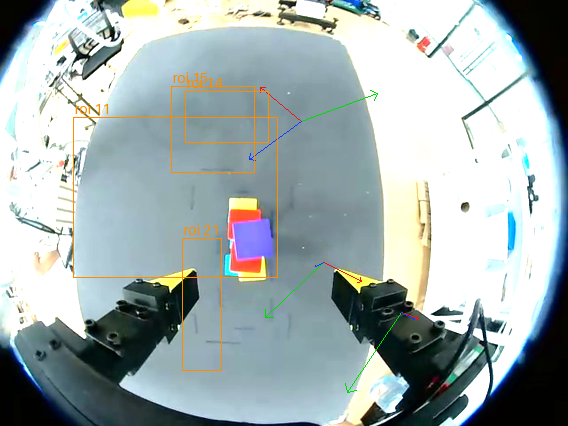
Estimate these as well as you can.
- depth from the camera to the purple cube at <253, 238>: 18.3 cm
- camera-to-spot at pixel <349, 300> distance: 8.0 cm
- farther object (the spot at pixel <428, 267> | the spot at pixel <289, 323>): the spot at pixel <428, 267>
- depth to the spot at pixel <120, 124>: 29.6 cm
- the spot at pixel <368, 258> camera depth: 30.2 cm
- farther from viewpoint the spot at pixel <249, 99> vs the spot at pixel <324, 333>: the spot at pixel <249, 99>
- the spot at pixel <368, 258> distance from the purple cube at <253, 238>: 23.8 cm
